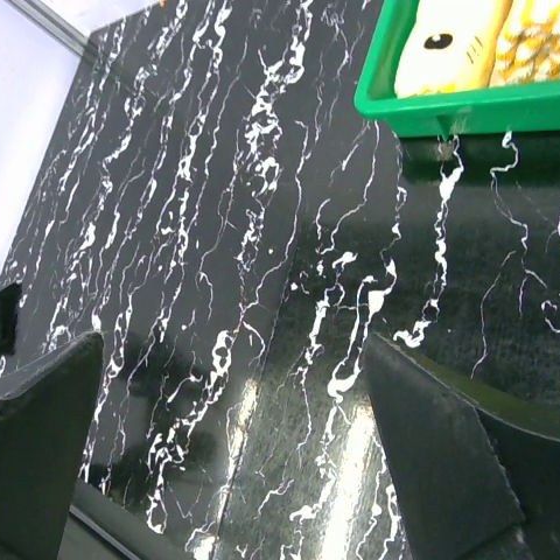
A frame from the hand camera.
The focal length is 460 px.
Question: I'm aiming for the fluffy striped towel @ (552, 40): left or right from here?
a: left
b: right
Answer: b

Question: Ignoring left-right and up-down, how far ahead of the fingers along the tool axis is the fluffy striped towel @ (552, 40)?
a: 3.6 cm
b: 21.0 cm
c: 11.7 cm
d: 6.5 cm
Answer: b

